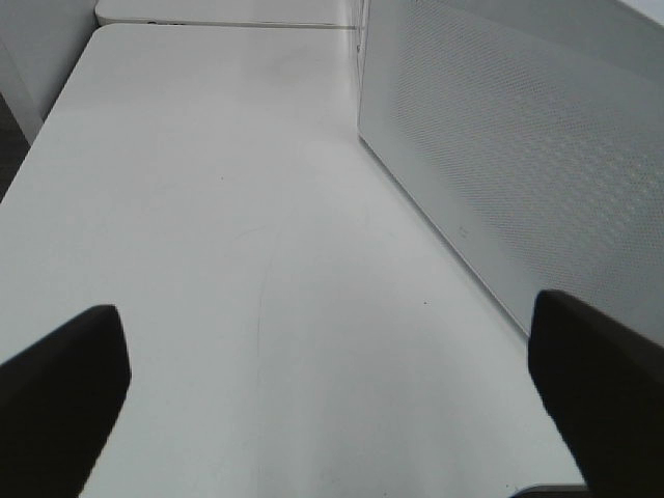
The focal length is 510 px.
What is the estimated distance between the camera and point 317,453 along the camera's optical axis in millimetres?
340

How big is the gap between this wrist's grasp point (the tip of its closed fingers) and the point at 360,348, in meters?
0.278

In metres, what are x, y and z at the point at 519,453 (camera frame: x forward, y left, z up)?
(0.345, -0.126, -0.152)

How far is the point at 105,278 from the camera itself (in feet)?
1.397

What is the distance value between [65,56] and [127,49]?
0.234ft

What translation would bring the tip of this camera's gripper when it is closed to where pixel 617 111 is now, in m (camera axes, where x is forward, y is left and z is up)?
(0.138, -0.144, 0.089)

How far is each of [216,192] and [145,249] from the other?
0.286 feet

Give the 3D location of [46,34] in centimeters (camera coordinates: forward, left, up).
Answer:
(57.9, 31.8, 21.5)

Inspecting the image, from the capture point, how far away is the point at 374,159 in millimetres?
534

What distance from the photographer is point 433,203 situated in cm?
45.3

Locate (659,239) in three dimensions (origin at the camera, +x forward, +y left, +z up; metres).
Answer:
(0.262, -0.167, -0.006)

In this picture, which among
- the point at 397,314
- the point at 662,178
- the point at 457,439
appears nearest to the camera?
the point at 662,178

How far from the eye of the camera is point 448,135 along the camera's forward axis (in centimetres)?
39.8

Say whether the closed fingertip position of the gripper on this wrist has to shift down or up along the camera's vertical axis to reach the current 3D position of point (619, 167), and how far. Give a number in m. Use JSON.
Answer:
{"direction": "up", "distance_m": 0.062}

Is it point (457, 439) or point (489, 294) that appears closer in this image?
point (457, 439)

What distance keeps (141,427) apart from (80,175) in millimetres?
270

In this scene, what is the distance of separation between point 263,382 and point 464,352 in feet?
0.502

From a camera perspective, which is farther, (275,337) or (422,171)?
(422,171)

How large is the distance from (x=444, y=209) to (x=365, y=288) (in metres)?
0.096

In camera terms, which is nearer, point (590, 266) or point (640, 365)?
point (640, 365)

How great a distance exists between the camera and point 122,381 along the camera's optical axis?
119mm

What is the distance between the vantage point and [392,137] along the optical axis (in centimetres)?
47.9

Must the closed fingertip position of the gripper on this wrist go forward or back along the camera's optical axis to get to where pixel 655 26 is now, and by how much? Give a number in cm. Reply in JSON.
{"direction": "forward", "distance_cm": 10.5}

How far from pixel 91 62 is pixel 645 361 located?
0.685m

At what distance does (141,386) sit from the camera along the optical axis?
367mm

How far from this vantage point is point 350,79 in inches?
24.66

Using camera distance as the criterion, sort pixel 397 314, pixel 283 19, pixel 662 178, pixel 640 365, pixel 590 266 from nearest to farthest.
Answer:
pixel 640 365 < pixel 662 178 < pixel 590 266 < pixel 397 314 < pixel 283 19
